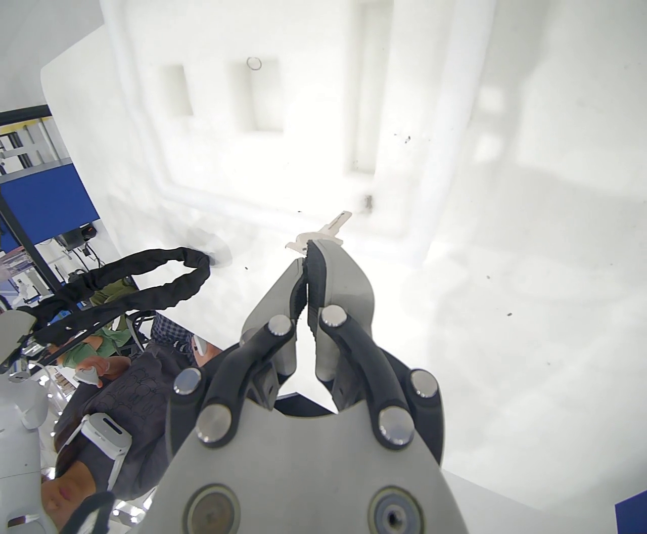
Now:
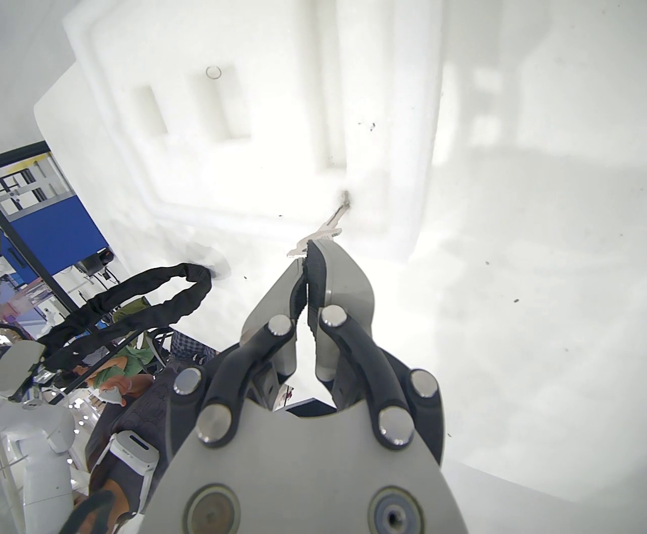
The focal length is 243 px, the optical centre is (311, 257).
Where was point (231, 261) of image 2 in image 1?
[234, 250]
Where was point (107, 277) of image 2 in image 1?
[87, 253]
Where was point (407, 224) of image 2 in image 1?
[425, 233]
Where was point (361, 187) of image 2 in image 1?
[386, 195]
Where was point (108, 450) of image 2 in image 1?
[79, 431]
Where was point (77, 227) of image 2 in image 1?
[63, 199]
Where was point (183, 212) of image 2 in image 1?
[195, 196]
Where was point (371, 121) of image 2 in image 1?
[407, 134]
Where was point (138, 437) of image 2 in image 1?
[111, 420]
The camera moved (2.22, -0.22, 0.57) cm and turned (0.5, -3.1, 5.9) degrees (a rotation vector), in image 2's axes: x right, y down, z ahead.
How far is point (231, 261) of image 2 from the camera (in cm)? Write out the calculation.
Match in image 1: (234, 250)
Lens distortion: small
With the camera's turn undone = (234, 250) rotated by (-0.5, 3.1, -5.9) degrees = (248, 259)
Disparity in x = 248 - 231 = 17 px
Pixels from centre = 248 - 311 = -63 px
Depth = (focal length * move right - pixels from centre * move ahead) / disparity = (243 * 2.22 - (-63) * 0.57) / 17 = (539.46 - (-35.91)) / 17 = 575.37 / 17 = 33.8 cm
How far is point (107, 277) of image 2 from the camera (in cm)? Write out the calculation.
Match in image 1: (87, 253)
Lens distortion: too large to triangulate
Depth by eye ~ 308.1 cm
